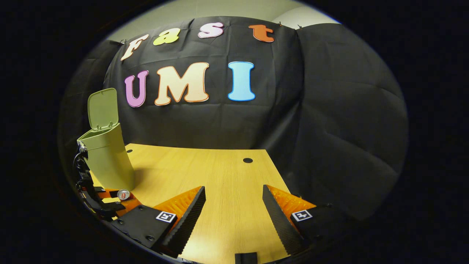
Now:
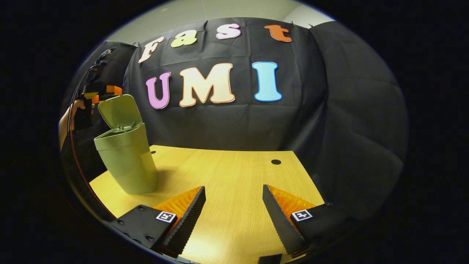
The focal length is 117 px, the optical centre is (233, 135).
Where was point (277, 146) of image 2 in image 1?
[249, 144]
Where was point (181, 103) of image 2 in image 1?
[156, 102]
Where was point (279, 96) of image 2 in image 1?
[252, 96]
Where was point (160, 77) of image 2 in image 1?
[138, 75]
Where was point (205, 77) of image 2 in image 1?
[181, 76]
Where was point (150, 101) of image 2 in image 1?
[127, 99]
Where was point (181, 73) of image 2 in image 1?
[158, 72]
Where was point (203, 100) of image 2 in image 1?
[177, 99]
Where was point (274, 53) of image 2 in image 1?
[253, 53]
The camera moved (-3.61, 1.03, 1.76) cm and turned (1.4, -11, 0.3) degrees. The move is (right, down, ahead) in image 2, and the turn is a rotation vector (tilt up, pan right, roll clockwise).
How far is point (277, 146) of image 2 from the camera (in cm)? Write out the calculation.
Same point in image 1: (249, 144)
Lens distortion: small
With the camera's turn undone = (249, 144) rotated by (-1.4, 11, -0.3) degrees = (273, 147)
Disparity in x = 273 - 277 = -4 px, too small to triangulate
Estimated depth ~ 80.4 cm
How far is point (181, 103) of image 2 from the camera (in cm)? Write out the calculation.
Same point in image 1: (156, 102)
Lens distortion: too large to triangulate
Estimated depth ~ 77.1 cm
